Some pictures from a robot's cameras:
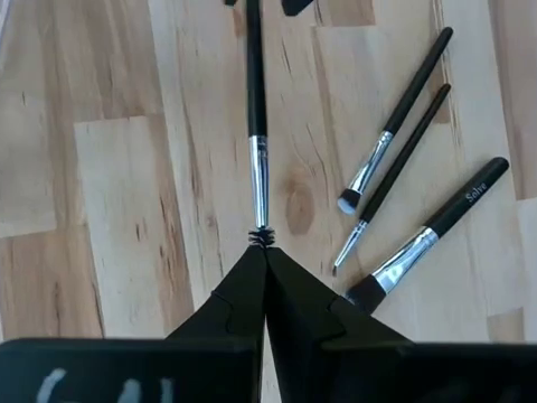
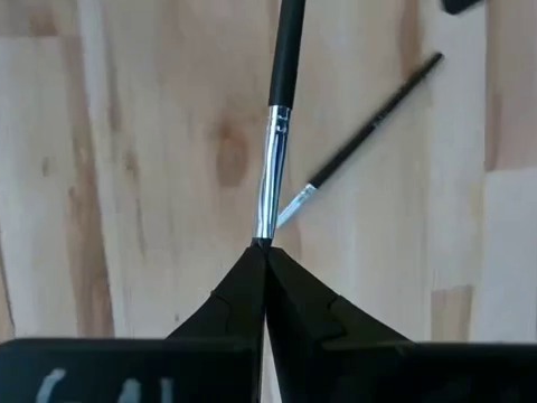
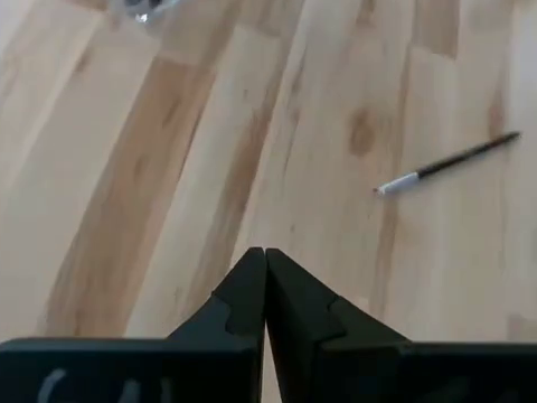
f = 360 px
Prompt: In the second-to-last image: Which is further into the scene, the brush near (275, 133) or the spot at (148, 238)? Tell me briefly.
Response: The spot at (148, 238), by depth.

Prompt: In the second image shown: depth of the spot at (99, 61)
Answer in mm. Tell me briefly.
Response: Depth: 157 mm.

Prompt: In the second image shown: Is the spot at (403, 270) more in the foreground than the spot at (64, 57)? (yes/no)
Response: No

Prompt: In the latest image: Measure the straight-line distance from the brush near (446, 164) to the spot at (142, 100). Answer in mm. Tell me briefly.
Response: About 215 mm, straight-line.

